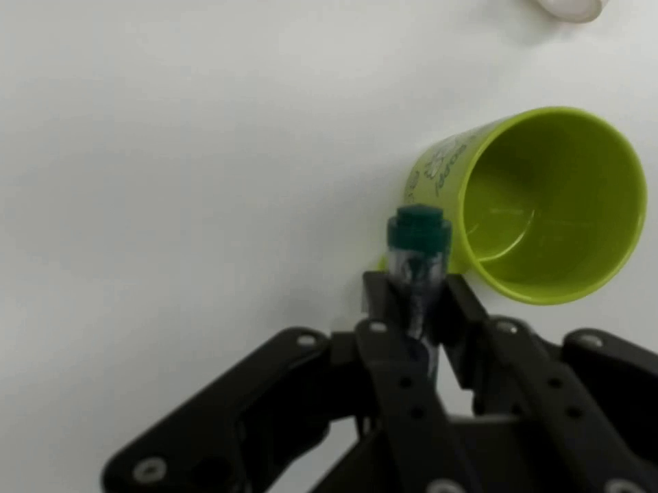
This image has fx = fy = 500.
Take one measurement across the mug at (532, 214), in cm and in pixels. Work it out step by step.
Actual size ≈ 8.5 cm
Edge pixels: (500, 120), (562, 303)
Apparent size = √((562 - 500)² + (303 - 120)²) = 193 px
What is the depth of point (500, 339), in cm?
12.2
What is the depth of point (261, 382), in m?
0.105
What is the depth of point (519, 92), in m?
0.306
